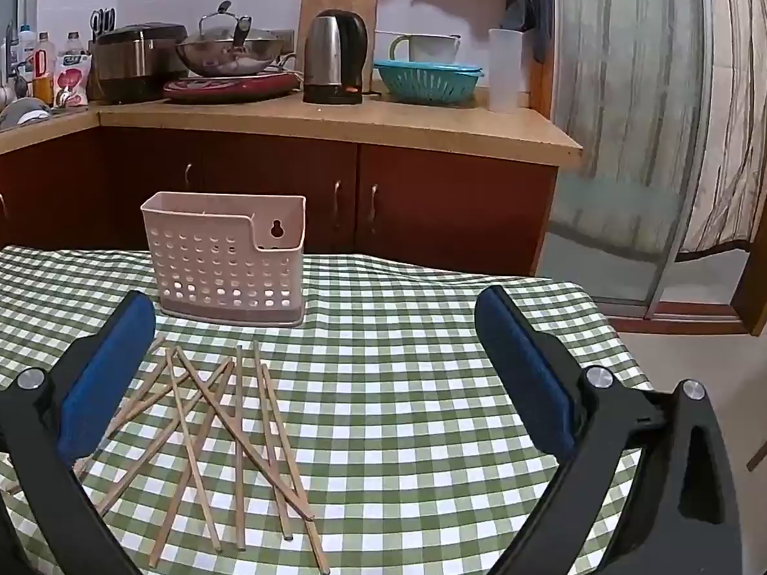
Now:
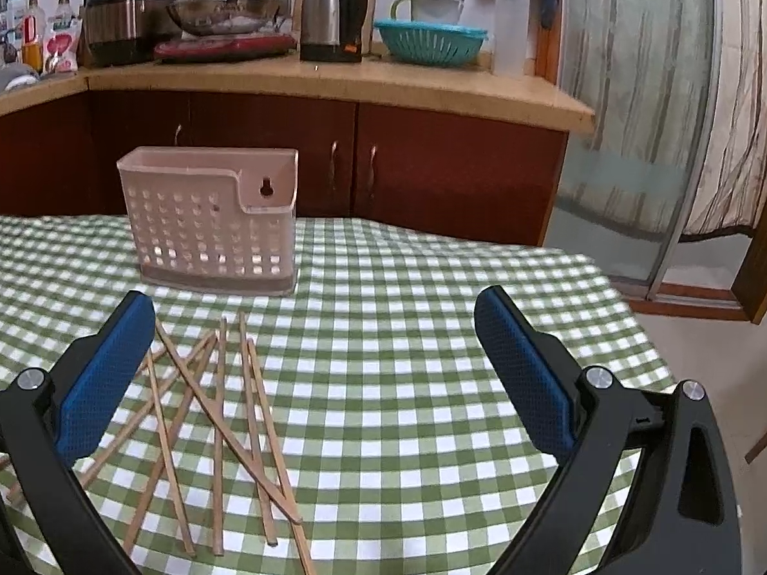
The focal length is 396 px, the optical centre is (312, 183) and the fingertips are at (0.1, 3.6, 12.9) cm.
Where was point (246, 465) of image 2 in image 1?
[264, 472]
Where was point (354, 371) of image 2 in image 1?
[358, 391]
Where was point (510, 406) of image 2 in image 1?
[498, 420]
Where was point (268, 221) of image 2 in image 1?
[279, 259]
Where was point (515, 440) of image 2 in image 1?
[502, 449]
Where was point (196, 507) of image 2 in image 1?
[220, 509]
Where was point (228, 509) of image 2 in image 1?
[249, 510]
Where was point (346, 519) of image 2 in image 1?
[352, 516]
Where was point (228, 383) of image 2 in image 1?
[245, 403]
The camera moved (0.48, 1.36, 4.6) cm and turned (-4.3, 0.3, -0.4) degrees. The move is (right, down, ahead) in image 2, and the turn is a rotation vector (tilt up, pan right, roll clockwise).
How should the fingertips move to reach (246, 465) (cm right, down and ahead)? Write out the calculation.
Same point in image 1: (264, 472)
Lens distortion: too large to triangulate
Depth by eye ≈ 22.0 cm
Right of the camera ≈ -4.6 cm
Down from the camera ≈ 19.5 cm
Offset = (right, down, depth) − fingertips = (-4.6, 19.5, 22.0) − (0.1, 3.6, 12.9) = (-4.7, 15.9, 9.1) cm
Would closing now pinch that exact spot? no
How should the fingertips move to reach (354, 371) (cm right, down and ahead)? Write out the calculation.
Same point in image 1: (358, 391)
Lens distortion: too large to triangulate
Depth by eye ≈ 31.8 cm
Right of the camera ≈ 3.6 cm
Down from the camera ≈ 16.5 cm
Offset = (right, down, depth) − fingertips = (3.6, 16.5, 31.8) − (0.1, 3.6, 12.9) = (3.5, 12.9, 18.9) cm
Would closing now pinch that exact spot? no
